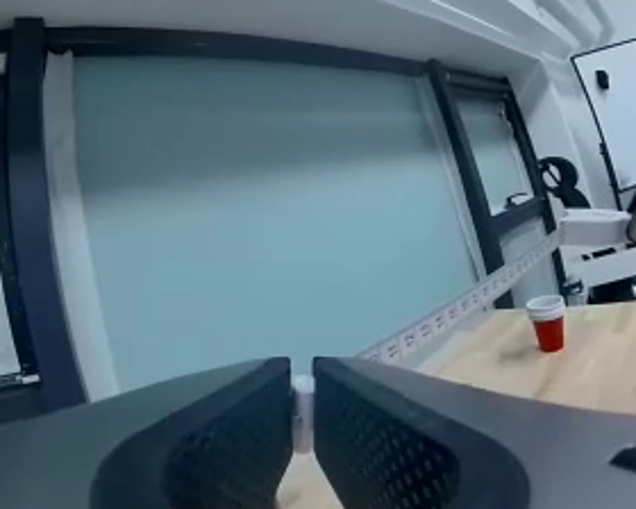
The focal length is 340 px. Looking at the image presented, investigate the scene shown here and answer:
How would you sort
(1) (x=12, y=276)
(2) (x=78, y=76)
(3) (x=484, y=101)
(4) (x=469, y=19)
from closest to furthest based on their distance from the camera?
(1) (x=12, y=276) → (2) (x=78, y=76) → (4) (x=469, y=19) → (3) (x=484, y=101)

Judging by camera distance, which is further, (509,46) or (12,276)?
(509,46)

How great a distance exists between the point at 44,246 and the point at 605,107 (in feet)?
8.71

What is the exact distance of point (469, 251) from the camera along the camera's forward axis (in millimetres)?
1548

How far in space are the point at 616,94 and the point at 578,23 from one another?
67.9cm

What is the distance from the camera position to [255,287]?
0.96 meters

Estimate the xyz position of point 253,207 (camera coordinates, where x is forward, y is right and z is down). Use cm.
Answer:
(97.8, -18.9, -13.3)

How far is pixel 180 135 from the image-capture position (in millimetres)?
869

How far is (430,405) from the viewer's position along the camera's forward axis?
0.267 feet

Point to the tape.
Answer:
[462, 310]

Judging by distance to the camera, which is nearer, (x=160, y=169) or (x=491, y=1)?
(x=160, y=169)

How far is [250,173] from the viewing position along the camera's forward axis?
0.98 metres

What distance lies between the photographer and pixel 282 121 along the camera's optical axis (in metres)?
1.05

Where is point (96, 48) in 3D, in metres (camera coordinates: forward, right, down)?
(0.708, -0.602, -0.533)

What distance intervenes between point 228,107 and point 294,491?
0.96m

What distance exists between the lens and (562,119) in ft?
5.97

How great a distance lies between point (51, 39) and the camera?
0.62 meters

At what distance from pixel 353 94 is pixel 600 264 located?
3.829 ft
